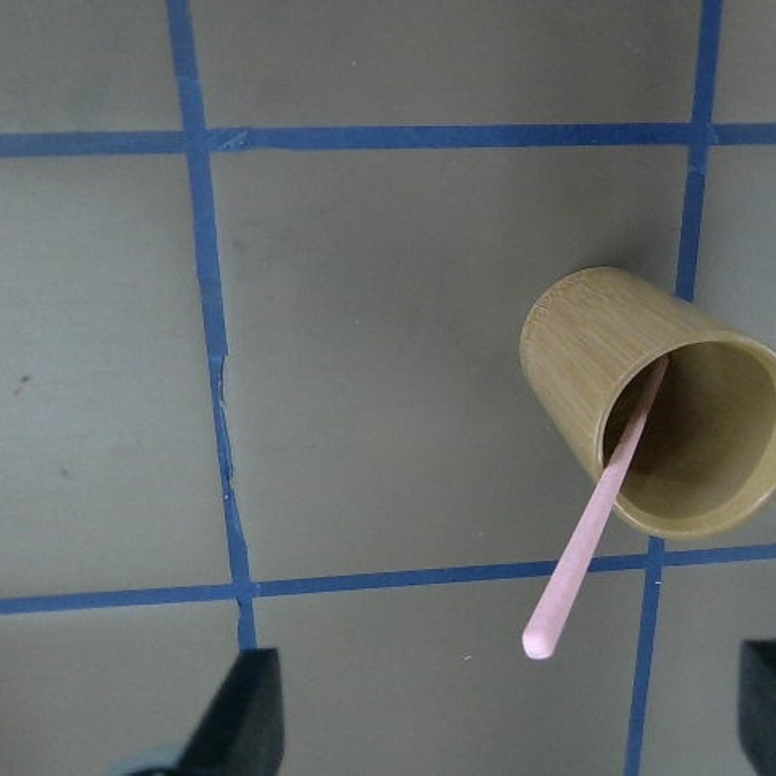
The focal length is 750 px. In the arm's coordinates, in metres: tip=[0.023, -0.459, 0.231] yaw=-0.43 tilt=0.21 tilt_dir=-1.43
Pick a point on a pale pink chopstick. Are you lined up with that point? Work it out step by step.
Pale pink chopstick: at (548, 618)
Where the gripper would land: (420, 373)
Offset right in the picture ≈ 0.018 m
Offset up in the picture ≈ -0.013 m
Picture right, in the arm's axes = (cos(yaw), sin(yaw)) = (cos(-0.43), sin(-0.43)) = (0.909, -0.417)
Picture up, in the arm's axes = (-sin(yaw), cos(yaw)) = (0.417, 0.909)
Move = offset right · picture right + offset up · picture up = 0.018 · (0.909, -0.417) + (-0.013) · (0.417, 0.909) = (0.011, -0.019) m
New position = tip + move = (0.023, -0.459) + (0.011, -0.019) = (0.034, -0.478) m
Distance to move = √(0.011² + (-0.019)²) = 0.022 m
Lined up (within 0.02 m)? 0.022 ≥ 0.02, so no
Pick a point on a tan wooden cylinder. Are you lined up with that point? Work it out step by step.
Tan wooden cylinder: at (721, 443)
Where the gripper would land: (420, 373)
Offset right in the picture ≈ 0.119 m
Offset up in the picture ≈ -0.013 m
Picture right, in the arm's axes = (cos(yaw), sin(yaw)) = (cos(-0.43), sin(-0.43)) = (0.909, -0.417)
Picture up, in the arm's axes = (-sin(yaw), cos(yaw)) = (0.417, 0.909)
Move = offset right · picture right + offset up · picture up = 0.119 · (0.909, -0.417) + (-0.013) · (0.417, 0.909) = (0.103, -0.061) m
New position = tip + move = (0.023, -0.459) + (0.103, -0.061) = (0.126, -0.520) m
Distance to move = √(0.103² + (-0.061)²) = 0.120 m
Lined up (within 0.02 m)? 0.120 ≥ 0.02, so no
